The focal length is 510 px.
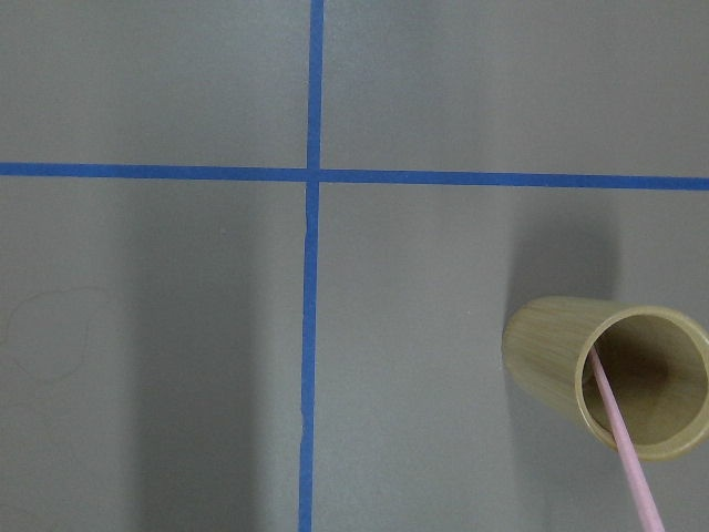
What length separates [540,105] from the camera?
0.40 meters

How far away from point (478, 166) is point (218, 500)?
323mm

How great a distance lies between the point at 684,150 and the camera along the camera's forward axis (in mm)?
402

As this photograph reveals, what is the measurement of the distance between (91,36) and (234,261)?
7.99 inches

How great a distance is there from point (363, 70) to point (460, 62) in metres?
0.07

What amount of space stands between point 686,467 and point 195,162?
0.45 m

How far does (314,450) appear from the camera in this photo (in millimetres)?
391

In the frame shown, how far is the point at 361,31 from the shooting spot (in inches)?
15.56

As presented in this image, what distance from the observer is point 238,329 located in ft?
1.28

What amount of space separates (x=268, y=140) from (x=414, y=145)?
0.11 metres

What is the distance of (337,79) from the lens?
0.39 metres

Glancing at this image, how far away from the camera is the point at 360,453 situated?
0.39 metres

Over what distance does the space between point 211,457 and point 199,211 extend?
0.19 metres

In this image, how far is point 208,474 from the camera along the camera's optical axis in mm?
389

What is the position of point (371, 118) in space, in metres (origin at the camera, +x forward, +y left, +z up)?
(0.395, -0.012, 0.113)

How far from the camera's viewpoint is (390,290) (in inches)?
15.53

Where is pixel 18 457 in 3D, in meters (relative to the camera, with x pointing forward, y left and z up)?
(0.385, 0.255, -0.146)

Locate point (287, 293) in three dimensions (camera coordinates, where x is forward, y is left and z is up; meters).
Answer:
(0.392, 0.052, -0.022)
